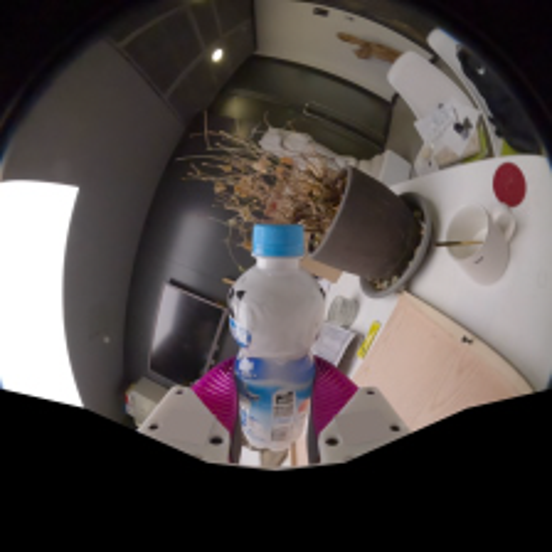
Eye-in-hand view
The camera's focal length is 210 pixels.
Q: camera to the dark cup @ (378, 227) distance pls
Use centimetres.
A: 35.2 centimetres.
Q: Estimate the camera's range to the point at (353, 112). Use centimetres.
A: 245.7 centimetres.
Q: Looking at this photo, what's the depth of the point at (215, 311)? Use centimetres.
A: 255.3 centimetres.
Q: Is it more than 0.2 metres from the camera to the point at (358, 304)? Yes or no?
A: Yes.
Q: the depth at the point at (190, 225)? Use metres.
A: 2.495 metres.
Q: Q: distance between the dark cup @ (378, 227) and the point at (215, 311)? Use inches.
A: 96.6 inches.
